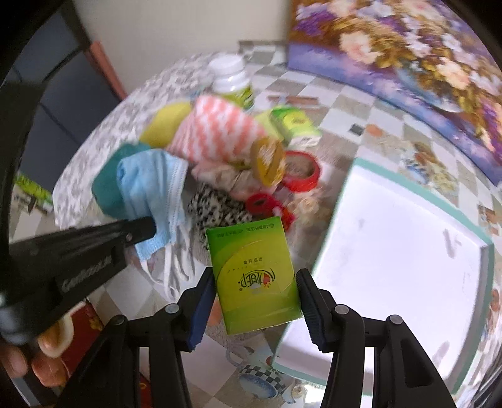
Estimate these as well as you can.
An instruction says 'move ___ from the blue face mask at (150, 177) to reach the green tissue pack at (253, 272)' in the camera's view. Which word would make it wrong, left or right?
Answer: Left.
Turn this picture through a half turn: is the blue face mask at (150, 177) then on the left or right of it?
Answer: Right.
